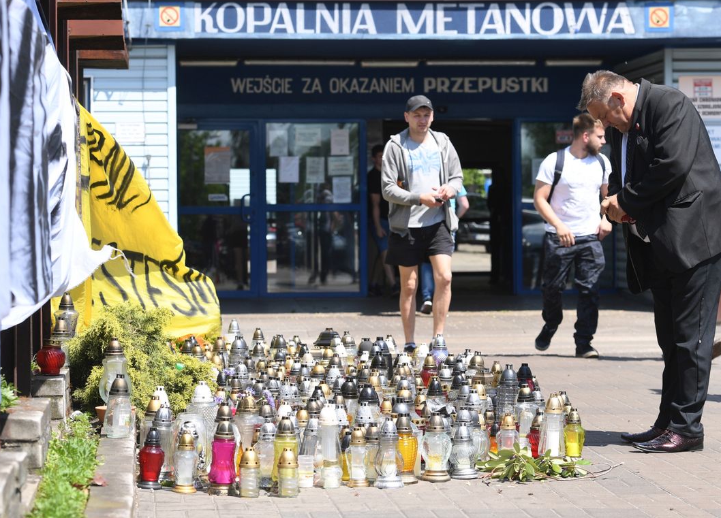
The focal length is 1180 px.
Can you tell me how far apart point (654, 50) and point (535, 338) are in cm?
556

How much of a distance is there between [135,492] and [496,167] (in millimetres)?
15636

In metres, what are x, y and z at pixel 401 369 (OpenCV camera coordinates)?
(0.25, 0.69, 7.26)

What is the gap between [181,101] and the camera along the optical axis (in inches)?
635

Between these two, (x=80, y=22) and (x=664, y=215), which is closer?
(x=664, y=215)

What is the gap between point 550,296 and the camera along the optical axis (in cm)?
1018

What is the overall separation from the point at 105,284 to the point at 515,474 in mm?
4035

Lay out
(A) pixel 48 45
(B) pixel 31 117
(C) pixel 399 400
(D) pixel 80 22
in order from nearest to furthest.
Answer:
1. (B) pixel 31 117
2. (A) pixel 48 45
3. (C) pixel 399 400
4. (D) pixel 80 22

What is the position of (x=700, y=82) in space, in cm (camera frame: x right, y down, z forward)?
(441, -229, 1520)

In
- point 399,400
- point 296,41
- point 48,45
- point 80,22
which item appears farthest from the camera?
point 296,41

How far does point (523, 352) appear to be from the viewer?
10.7 meters

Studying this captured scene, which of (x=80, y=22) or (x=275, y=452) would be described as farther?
(x=80, y=22)

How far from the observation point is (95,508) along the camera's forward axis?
421 centimetres

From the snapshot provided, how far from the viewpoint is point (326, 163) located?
1646cm

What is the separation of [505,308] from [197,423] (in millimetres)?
9887

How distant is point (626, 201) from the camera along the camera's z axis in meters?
6.45

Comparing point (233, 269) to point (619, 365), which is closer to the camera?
point (619, 365)

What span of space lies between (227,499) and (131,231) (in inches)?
159

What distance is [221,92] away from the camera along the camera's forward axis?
16.2 meters

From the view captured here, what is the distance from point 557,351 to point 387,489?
224 inches

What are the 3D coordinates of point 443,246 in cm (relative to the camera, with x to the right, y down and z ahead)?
(68, -10, 963)

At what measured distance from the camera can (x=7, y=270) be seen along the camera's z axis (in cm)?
316

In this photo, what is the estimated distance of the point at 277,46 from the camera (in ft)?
49.7
